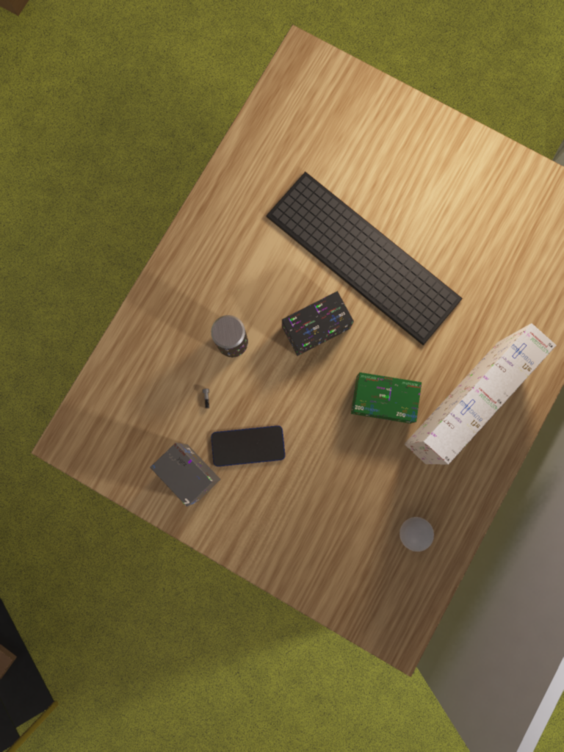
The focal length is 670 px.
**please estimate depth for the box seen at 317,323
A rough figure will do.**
Approx. 1.3 m

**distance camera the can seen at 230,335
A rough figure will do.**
Approx. 1.3 m

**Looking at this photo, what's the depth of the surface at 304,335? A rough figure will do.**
Approx. 1.3 m

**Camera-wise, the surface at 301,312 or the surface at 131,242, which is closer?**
The surface at 301,312

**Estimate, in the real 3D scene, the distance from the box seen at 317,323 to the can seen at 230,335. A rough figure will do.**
Approx. 0.2 m

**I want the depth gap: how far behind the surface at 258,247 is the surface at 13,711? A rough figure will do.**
Approx. 0.7 m

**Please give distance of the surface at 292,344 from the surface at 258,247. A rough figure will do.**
Approx. 0.2 m

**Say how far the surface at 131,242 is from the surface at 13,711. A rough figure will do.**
Approx. 1.6 m

